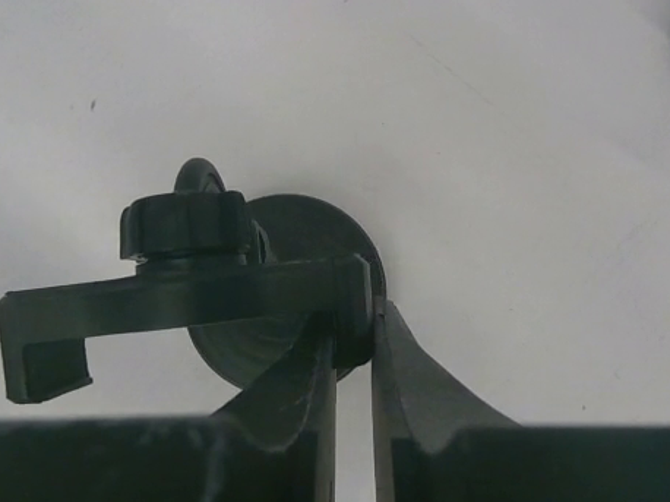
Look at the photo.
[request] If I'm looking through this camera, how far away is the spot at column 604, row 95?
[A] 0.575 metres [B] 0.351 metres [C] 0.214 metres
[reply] B
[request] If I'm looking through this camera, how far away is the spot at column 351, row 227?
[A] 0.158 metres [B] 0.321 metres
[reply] B
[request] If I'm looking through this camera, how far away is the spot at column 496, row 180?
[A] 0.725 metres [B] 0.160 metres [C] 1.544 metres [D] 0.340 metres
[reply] D
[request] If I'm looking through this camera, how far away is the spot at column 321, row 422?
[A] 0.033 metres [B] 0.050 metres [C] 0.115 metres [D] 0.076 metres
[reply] D
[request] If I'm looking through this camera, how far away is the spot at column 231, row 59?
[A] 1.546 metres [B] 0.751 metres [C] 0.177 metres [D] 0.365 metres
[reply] D
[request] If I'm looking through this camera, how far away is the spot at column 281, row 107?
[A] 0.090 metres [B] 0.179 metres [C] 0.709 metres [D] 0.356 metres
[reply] D
